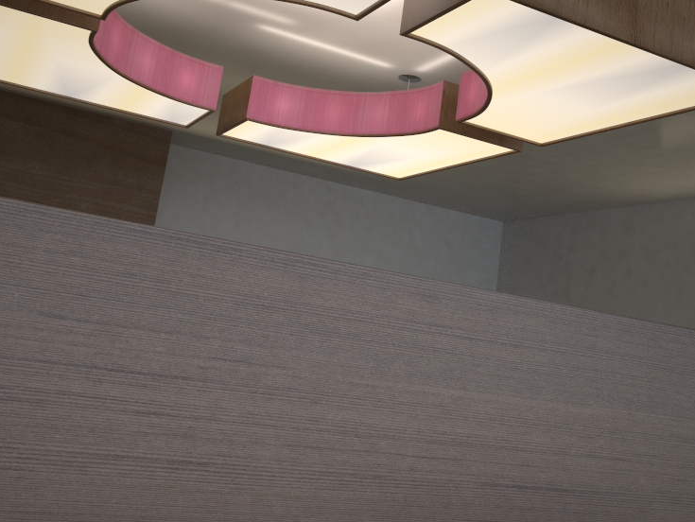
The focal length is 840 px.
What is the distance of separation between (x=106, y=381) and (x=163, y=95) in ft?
9.37

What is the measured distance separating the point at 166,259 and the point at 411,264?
7607 millimetres

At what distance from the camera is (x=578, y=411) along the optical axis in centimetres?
142

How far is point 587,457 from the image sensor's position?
1.43m

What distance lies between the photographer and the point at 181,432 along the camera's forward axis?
1.13 metres

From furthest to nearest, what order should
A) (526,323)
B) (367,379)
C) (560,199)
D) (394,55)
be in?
(560,199)
(394,55)
(526,323)
(367,379)

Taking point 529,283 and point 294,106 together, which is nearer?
point 294,106

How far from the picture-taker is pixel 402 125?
3868mm

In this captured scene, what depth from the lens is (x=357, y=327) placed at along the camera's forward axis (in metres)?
1.25

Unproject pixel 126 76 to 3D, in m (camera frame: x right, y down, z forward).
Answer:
(-0.95, -0.79, 3.55)

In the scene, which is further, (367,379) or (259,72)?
(259,72)

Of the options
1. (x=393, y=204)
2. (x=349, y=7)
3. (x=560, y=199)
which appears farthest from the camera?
(x=393, y=204)

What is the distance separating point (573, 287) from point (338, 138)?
456 cm

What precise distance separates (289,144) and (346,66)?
728 millimetres

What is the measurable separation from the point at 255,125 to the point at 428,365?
9.77 ft

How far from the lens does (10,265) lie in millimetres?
1040

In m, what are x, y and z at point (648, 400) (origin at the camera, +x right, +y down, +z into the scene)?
(0.53, 0.24, 1.50)

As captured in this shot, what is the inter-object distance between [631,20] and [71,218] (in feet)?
6.40

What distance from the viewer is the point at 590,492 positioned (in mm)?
1428

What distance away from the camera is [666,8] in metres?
2.52

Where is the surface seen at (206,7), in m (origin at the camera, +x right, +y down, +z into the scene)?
(-0.73, -1.30, 4.20)

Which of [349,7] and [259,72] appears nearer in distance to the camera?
[349,7]

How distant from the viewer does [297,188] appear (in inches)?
320
